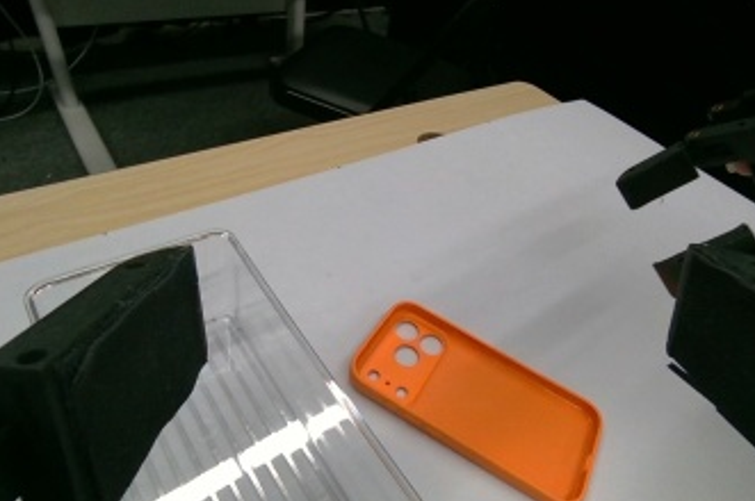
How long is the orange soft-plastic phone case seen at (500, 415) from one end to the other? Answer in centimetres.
about 15.6 centimetres
